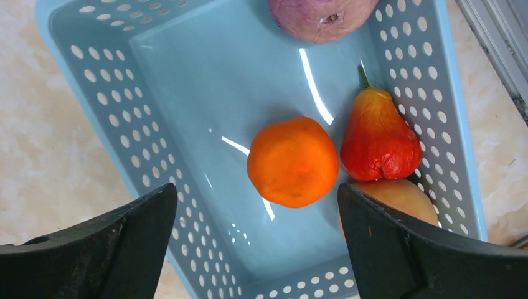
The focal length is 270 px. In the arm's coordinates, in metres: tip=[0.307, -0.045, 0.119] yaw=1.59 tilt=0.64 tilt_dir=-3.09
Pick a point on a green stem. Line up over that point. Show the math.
Green stem: pixel (362, 68)
Spot straight below the gripper: (260, 163)
Gap right in the picture ≈ 0.085 m
Gap up in the picture ≈ 0.070 m
Picture right, in the arm's axes = (cos(yaw), sin(yaw)) = (cos(1.59), sin(1.59)) = (-0.019, 1.000)
Picture up, in the arm's axes = (-sin(yaw), cos(yaw)) = (-1.000, -0.019)
Move = gap right × picture right + gap up × picture up = 0.085 × (-0.019, 1.000) + 0.070 × (-1.000, -0.019) = (-0.072, 0.084) m
Goal = tip + move = (0.307, -0.045) + (-0.072, 0.084) = (0.235, 0.039) m
Length of the move = √((-0.072)² + 0.084²) = 0.111 m
Lined up to begin with (within 0.02 m)? 0.111 ≥ 0.02, so no
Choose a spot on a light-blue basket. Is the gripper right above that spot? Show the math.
Light-blue basket: pixel (185, 71)
Spot straight below the gripper: (260, 163)
Gap right in the picture ≈ -0.066 m
Gap up in the picture ≈ 0.067 m
Picture right, in the arm's axes = (cos(yaw), sin(yaw)) = (cos(1.59), sin(1.59)) = (-0.019, 1.000)
Picture up, in the arm's axes = (-sin(yaw), cos(yaw)) = (-1.000, -0.019)
Move = gap right × picture right + gap up × picture up = -0.066 × (-0.019, 1.000) + 0.067 × (-1.000, -0.019) = (-0.066, -0.067) m
Goal = tip + move = (0.307, -0.045) + (-0.066, -0.067) = (0.241, -0.112) m
Length of the move = √((-0.066)² + (-0.067)²) = 0.094 m
Lined up (within 0.02 m)? 0.094 ≥ 0.02, so no
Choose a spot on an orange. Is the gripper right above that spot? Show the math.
Orange: pixel (294, 157)
Spot straight below the gripper: (260, 163)
Gap right in the picture ≈ 0.024 m
Gap up in the picture ≈ 0.006 m
Picture right, in the arm's axes = (cos(yaw), sin(yaw)) = (cos(1.59), sin(1.59)) = (-0.019, 1.000)
Picture up, in the arm's axes = (-sin(yaw), cos(yaw)) = (-1.000, -0.019)
Move = gap right × picture right + gap up × picture up = 0.024 × (-0.019, 1.000) + 0.006 × (-1.000, -0.019) = (-0.006, 0.024) m
Goal = tip + move = (0.307, -0.045) + (-0.006, 0.024) = (0.301, -0.021) m
Length of the move = √((-0.006)² + 0.024²) = 0.025 m
Lined up (within 0.02 m)? 0.025 ≥ 0.02, so no
